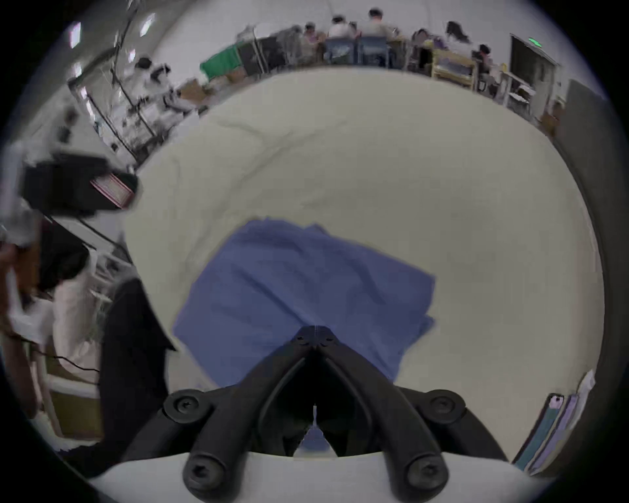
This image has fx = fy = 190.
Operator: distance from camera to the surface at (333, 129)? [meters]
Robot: Close to 0.342 m.
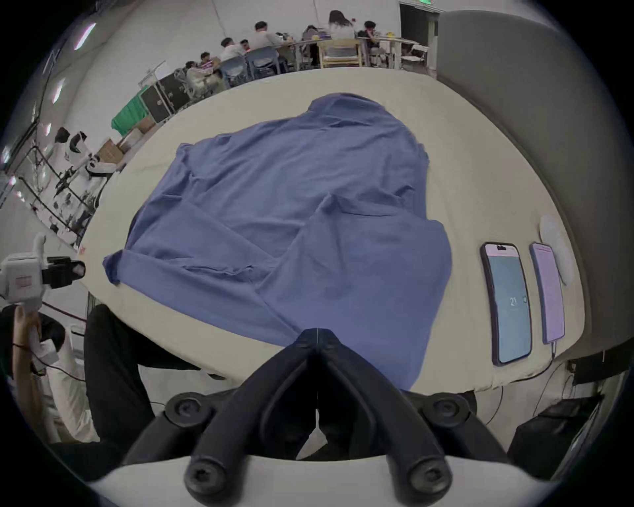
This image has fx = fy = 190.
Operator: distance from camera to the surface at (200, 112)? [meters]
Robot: Close to 0.729 m.
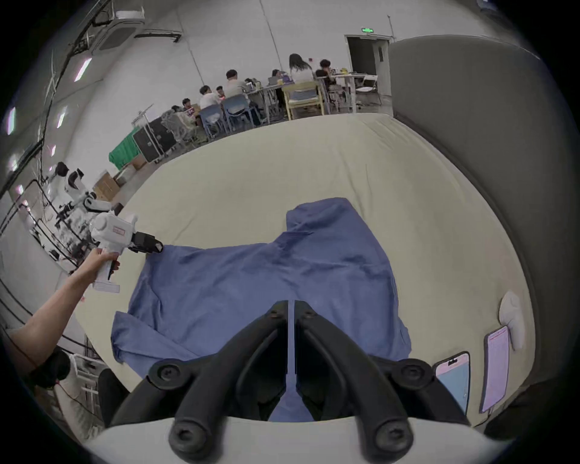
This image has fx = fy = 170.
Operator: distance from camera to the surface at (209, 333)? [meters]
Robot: Close to 0.254 m.
